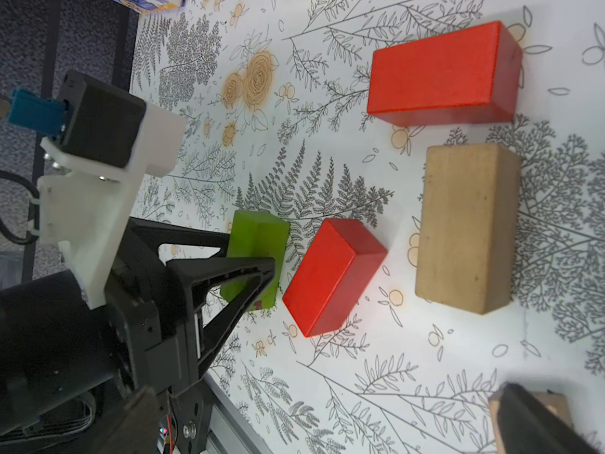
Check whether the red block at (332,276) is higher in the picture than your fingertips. yes
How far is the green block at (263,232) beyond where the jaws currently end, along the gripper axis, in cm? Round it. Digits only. 14
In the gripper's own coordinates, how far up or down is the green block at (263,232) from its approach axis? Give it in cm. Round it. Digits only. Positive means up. -3
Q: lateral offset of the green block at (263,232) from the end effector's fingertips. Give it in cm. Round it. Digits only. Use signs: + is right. -4
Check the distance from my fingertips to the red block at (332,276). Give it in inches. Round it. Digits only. 3
